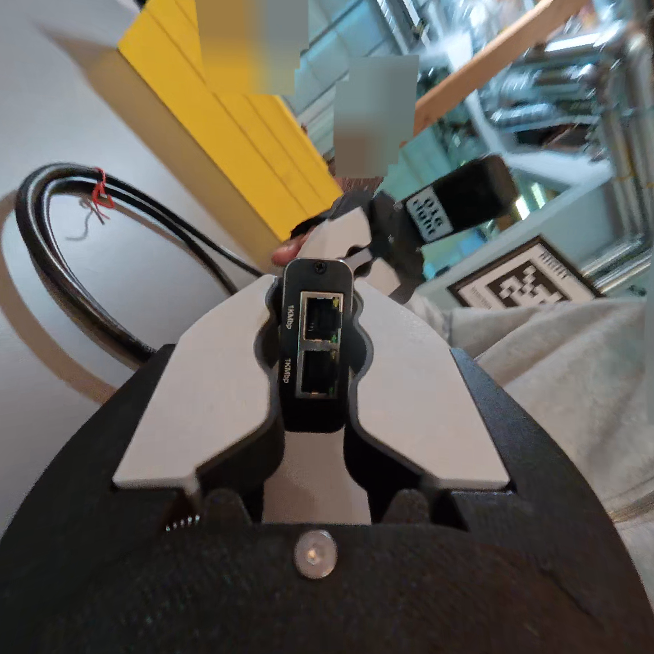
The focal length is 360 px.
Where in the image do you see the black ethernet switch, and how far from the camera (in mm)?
[317, 346], 110 mm

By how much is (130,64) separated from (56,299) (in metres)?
0.361

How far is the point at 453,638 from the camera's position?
4.5 centimetres

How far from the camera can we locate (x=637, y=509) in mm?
293

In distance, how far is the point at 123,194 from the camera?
0.205 m

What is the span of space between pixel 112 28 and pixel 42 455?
1.598 ft

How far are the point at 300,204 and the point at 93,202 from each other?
0.292m

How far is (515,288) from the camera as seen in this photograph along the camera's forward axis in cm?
97.8

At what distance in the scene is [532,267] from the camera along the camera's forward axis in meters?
0.989

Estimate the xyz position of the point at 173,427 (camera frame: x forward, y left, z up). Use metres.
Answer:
(0.073, 0.031, -0.019)

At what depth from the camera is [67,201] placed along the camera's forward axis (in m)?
0.169

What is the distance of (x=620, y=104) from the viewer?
2.261 m

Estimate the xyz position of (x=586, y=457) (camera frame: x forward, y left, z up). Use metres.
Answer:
(0.330, -0.227, -0.112)

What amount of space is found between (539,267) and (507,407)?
42.18 inches

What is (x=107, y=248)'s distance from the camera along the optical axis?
0.577 feet
